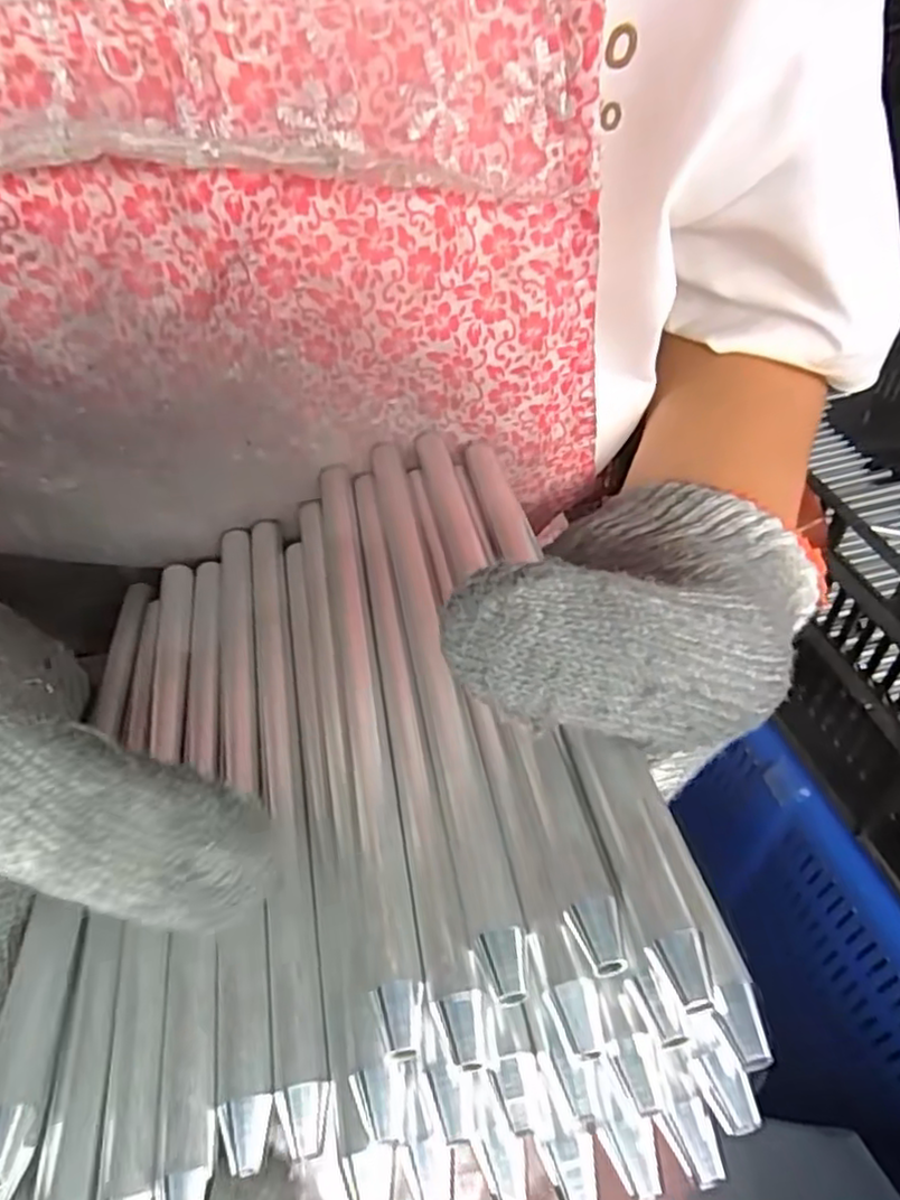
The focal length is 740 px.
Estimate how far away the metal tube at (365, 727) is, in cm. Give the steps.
Edge pixels: (324, 472), (406, 1060)
Real size ≈ 13.0 cm
Size in the image = √((406 - 324)² + (1060 - 472)²) = 594 px
Distance from the camera = focal length · real size / size in the image = 740 · 13.0 / 594 = 16.2 cm
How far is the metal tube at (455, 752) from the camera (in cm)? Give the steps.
Edge pixels: (395, 451), (512, 997)
Real size ≈ 12.2 cm
Size in the image = √((512 - 395)² + (997 - 451)²) = 558 px
Distance from the camera = focal length · real size / size in the image = 740 · 12.2 / 558 = 16.2 cm
